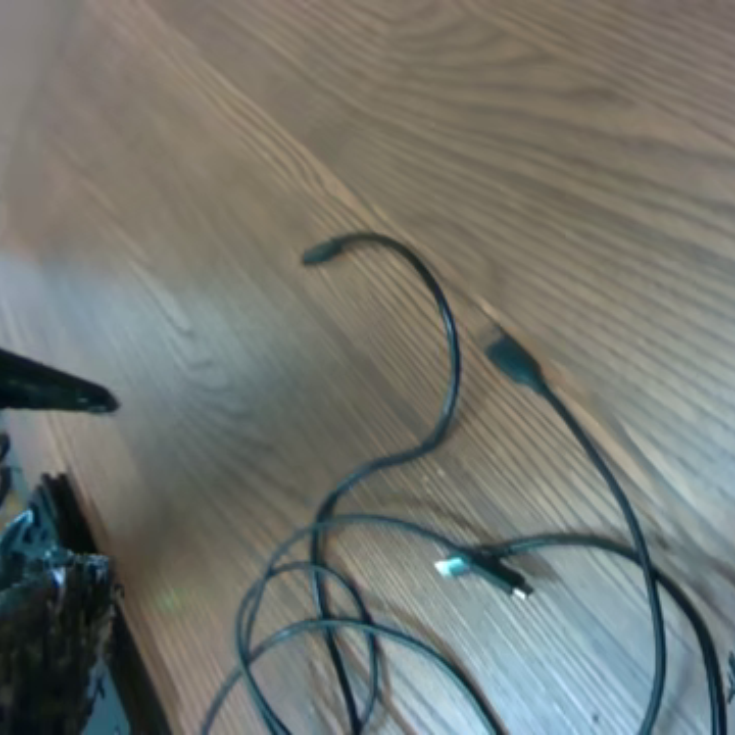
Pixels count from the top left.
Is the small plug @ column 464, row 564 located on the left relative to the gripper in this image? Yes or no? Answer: No
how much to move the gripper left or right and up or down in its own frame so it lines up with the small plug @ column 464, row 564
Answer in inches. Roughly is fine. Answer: Right 1 inch and down 6 inches
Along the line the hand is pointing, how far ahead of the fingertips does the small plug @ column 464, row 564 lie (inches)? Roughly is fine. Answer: 7 inches
